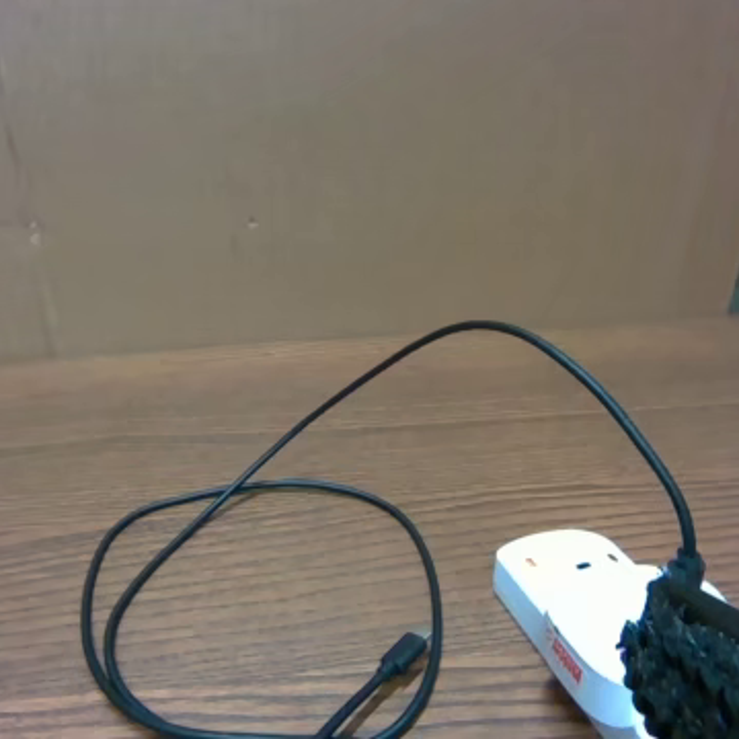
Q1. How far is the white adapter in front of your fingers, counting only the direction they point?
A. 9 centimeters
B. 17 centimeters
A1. B. 17 centimeters

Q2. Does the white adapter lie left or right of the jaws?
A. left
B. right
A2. B. right

